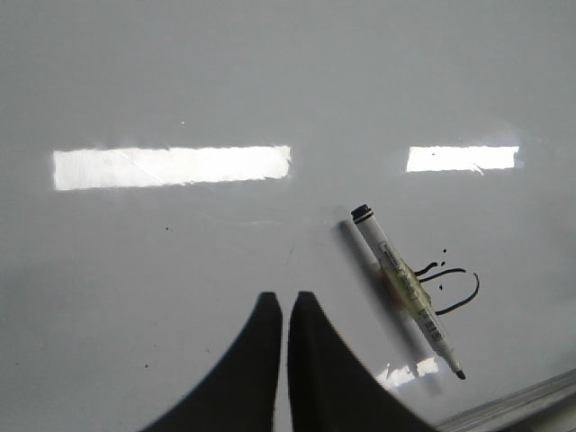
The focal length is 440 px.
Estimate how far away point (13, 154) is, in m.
0.226
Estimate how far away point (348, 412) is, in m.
0.065
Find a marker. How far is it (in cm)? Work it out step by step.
Location: (402, 279)
Edge pixels: (357, 207), (464, 378)
Span in the image = √((464 − 357)² + (378 − 207)²) = 202 px
True span ≈ 14.5 cm
Distance = focal length × true span ÷ span in the image = 440 × 14.5 ÷ 202 = 31.6 cm
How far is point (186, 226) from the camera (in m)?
0.261
